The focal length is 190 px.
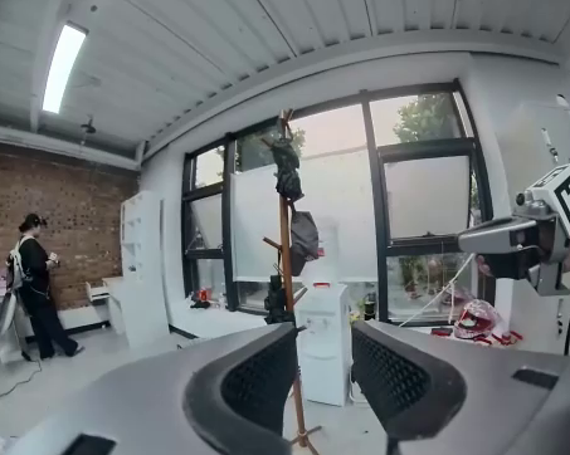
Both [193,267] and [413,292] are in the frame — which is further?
[193,267]

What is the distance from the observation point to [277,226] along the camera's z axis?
6.529ft

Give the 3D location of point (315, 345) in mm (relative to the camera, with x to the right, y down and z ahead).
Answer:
(166, 744, 1071)

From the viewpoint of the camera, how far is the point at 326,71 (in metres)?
1.457

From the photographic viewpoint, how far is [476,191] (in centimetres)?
108.7

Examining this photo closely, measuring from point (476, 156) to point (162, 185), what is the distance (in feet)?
11.968

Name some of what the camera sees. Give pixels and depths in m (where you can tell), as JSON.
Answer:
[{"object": "grey bag", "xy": [306, 241], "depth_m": 0.695}, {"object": "stand", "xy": [300, 416]}, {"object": "umbrella", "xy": [288, 166], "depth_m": 0.646}]

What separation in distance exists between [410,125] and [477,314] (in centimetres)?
168.3

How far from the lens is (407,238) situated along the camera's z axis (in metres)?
1.364

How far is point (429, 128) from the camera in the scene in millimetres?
1284

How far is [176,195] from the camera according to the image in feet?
8.641

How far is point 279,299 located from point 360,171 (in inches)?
54.06

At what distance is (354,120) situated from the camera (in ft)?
5.316

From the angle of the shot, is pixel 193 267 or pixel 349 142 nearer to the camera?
pixel 349 142

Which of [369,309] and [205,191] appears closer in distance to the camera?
[369,309]

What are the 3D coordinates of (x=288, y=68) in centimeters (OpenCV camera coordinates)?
(-2.7, -150.6, 150.9)

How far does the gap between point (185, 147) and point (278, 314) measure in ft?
9.369

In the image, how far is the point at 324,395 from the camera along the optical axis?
1019 millimetres
